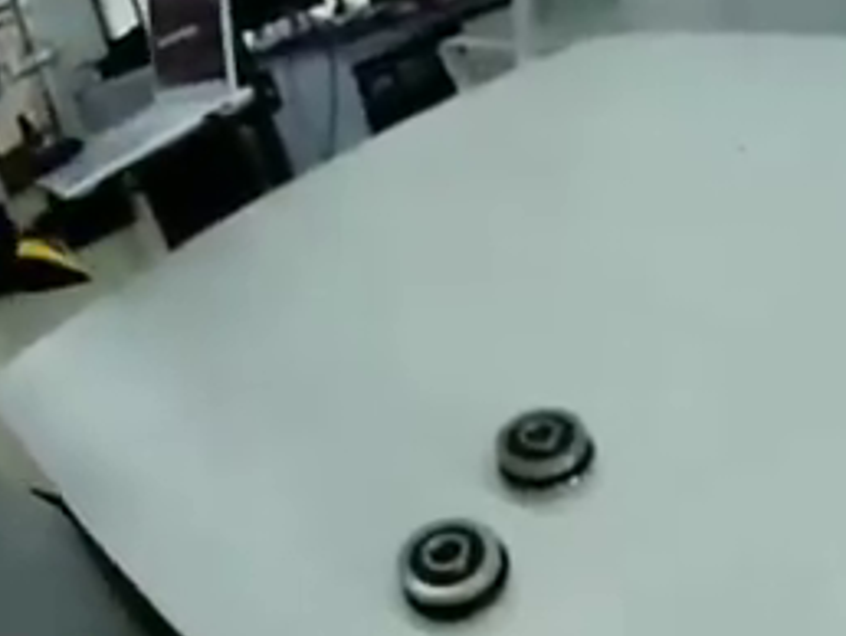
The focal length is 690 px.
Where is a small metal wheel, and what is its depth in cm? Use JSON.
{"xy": [457, 565], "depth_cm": 25.2}
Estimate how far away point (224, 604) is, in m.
0.277
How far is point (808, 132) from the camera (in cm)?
61.7
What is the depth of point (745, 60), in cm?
90.4
